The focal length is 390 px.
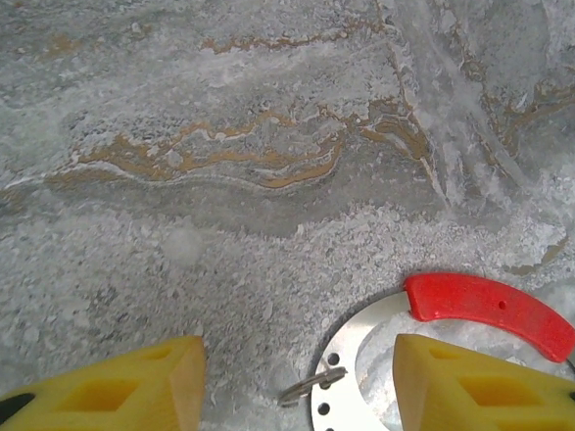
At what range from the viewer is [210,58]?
0.13m

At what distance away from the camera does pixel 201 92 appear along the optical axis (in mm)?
131

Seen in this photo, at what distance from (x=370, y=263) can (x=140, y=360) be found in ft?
0.29

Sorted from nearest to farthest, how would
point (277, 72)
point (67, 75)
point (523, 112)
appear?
point (67, 75), point (277, 72), point (523, 112)

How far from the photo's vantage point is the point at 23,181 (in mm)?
113

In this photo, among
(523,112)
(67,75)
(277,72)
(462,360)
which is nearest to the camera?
(462,360)

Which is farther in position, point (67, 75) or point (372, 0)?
point (372, 0)

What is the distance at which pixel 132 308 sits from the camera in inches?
4.58

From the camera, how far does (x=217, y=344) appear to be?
0.12 m

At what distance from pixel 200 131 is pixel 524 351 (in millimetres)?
153

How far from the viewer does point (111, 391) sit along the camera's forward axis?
73 mm

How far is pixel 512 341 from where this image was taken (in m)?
0.15

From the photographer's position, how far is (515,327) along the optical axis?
0.487 ft

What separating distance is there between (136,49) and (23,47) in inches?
1.28

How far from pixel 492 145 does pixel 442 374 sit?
126 millimetres

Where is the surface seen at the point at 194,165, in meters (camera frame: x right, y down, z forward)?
(-0.031, -0.017, 0.127)

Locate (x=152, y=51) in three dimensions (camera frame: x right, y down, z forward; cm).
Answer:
(-4.5, -5.5, 12.9)

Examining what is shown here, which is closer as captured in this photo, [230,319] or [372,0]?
[230,319]

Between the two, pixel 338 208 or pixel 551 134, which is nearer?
pixel 338 208

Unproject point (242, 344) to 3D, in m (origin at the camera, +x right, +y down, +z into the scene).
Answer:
(-0.014, 0.041, 0.124)

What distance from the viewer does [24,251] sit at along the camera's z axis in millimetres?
111

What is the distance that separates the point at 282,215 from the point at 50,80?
8.4 cm

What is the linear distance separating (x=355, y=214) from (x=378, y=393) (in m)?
0.06
